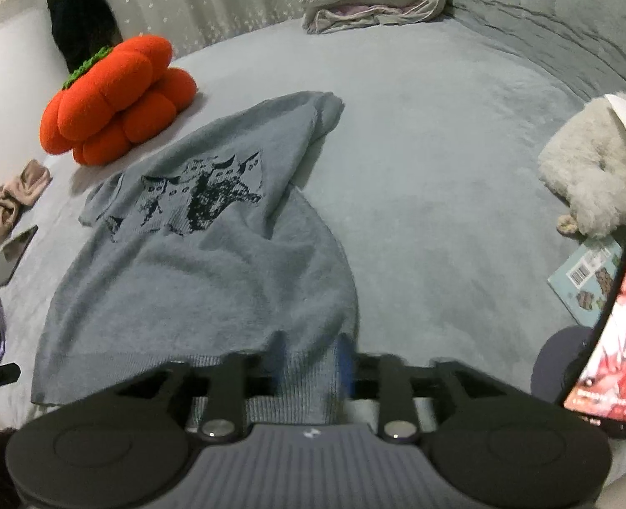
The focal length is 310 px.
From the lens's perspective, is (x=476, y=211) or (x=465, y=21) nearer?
(x=476, y=211)

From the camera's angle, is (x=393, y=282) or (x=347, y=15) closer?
(x=393, y=282)

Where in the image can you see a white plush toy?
(590, 165)

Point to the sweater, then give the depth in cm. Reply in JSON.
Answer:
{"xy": [207, 254], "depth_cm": 30.0}

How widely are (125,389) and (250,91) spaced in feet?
2.118

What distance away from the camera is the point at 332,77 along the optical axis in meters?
0.526

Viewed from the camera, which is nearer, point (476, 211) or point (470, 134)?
point (476, 211)

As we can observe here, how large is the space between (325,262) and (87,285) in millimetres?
313

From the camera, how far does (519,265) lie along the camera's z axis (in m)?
0.213

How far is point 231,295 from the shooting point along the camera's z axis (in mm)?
262

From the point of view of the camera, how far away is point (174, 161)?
0.427 m

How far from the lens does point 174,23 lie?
1713mm

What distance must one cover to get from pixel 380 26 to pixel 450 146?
728 mm

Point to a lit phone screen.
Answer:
(602, 342)

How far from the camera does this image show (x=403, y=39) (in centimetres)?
61.9

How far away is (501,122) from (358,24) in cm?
71.9

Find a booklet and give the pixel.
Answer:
[587,279]

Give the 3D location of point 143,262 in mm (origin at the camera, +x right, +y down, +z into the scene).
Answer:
(-199, 9, 325)

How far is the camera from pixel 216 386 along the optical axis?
0.233 feet

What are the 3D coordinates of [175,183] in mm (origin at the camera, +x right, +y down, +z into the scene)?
(-196, -103, 406)

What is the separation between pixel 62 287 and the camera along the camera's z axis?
343 mm
